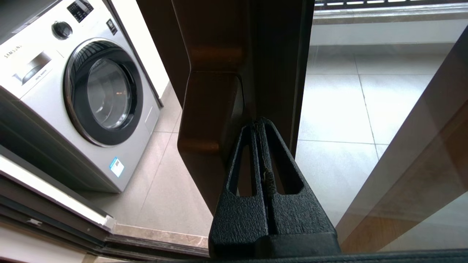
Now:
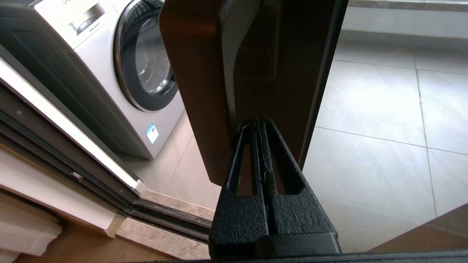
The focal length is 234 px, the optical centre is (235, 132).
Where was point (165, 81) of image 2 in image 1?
[124, 115]
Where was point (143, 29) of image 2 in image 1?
[95, 69]
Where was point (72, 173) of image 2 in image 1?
[29, 220]
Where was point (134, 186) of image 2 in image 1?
[102, 222]
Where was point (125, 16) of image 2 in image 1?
[73, 60]
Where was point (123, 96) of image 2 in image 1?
[79, 135]
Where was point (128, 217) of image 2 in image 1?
[99, 256]
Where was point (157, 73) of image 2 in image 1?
[116, 108]
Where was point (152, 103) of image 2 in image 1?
[112, 138]
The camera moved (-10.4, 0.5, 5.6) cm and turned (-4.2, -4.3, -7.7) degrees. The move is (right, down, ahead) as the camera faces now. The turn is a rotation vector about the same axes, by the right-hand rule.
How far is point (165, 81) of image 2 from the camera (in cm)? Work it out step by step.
In image 1: (124, 115)
Lens distortion: small
Corrected for the turn = (124, 115) rotated by (4.2, 4.3, 7.7) degrees = (148, 85)
Disparity in x = 148 - 165 = -17 px
Pixels from centre = 148 - 235 = -87 px
Depth = (focal length × move right - pixels from centre × move ahead) / disparity = (234 × (-10.4) - (-87) × 5.6) / (-17) = (-2433.6 - (-487.2)) / (-17) = -1946.4 / (-17) = 114.5 cm
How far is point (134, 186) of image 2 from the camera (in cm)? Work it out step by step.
In image 1: (102, 222)
Lens distortion: small
Corrected for the turn = (102, 222) rotated by (4.2, 4.3, 7.7) degrees = (118, 184)
Disparity in x = 118 - 134 = -16 px
Pixels from centre = 118 - 235 = -117 px
Depth = (focal length × move right - pixels from centre × move ahead) / disparity = (234 × (-10.4) - (-117) × 5.6) / (-16) = (-2433.6 - (-655.2)) / (-16) = -1778.4 / (-16) = 111.2 cm
